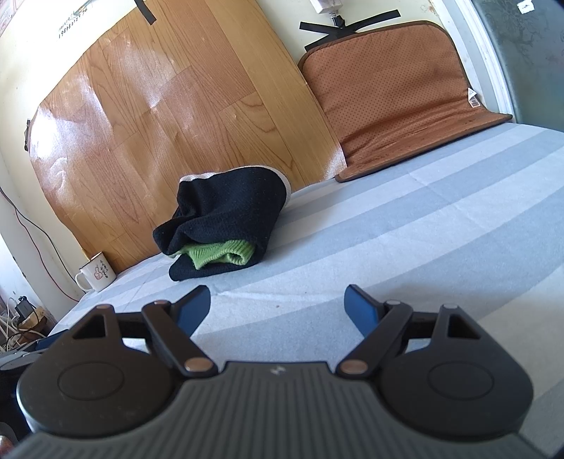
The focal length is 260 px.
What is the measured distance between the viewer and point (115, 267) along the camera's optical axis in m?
0.655

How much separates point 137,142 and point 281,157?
1.056 ft

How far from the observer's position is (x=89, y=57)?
0.422 meters

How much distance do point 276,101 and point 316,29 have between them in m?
0.180

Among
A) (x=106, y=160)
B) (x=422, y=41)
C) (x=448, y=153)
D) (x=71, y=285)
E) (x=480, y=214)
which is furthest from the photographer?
(x=71, y=285)

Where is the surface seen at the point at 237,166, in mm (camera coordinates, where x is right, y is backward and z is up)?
(-66, -521, 129)

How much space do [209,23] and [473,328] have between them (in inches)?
22.91

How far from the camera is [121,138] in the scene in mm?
502

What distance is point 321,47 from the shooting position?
405mm

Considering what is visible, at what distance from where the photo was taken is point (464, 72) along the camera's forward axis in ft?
1.245

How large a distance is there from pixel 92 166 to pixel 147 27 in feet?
1.179

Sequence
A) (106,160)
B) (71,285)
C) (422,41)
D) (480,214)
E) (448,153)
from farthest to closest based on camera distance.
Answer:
1. (71,285)
2. (106,160)
3. (422,41)
4. (448,153)
5. (480,214)

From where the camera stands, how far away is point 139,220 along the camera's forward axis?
579 millimetres

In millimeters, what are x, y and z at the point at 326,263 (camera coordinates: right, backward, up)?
(50, -226, -30)

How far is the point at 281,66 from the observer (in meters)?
0.417

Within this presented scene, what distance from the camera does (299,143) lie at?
483 mm

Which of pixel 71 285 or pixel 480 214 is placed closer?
pixel 480 214

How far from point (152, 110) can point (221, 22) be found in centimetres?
23.6

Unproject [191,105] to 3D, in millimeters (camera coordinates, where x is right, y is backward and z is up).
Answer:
(-158, -469, 250)

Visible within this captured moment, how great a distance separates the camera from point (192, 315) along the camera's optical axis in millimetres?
105

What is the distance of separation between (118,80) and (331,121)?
18.90 inches

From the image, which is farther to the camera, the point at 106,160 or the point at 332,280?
the point at 106,160

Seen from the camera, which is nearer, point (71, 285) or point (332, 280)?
point (332, 280)
